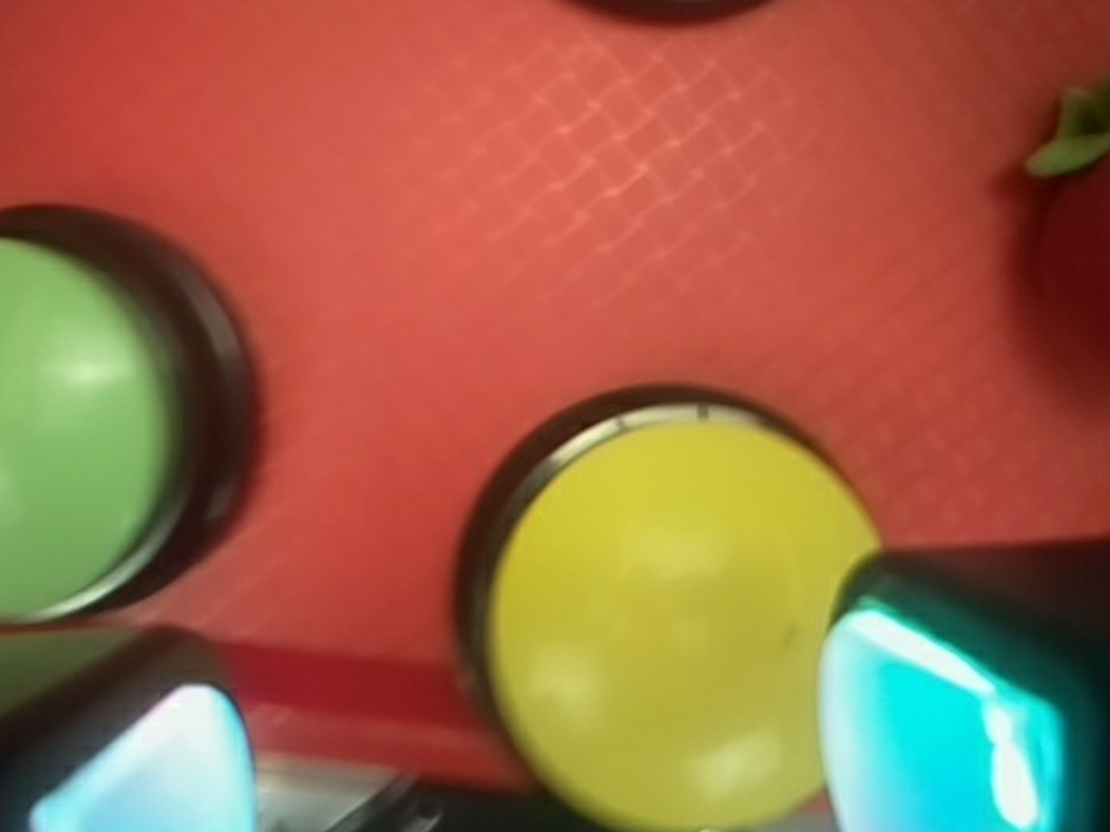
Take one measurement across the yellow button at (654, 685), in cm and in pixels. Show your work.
Actual size ≈ 7.2 cm
Opposite edges: (621, 828), (715, 422)
Size in pixels = √((715 - 621)² + (828 - 422)²) = 417 px
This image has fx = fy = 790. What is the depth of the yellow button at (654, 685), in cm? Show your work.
Distance = focal length × actual size / size in pixels = 790 × 7.2 / 417 = 13.6 cm
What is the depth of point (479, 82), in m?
0.17
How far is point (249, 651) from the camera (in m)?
0.18
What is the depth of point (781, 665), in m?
0.13
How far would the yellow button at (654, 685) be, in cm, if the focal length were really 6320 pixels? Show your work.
Distance = focal length × actual size / size in pixels = 6320 × 7.2 / 417 = 109.1 cm
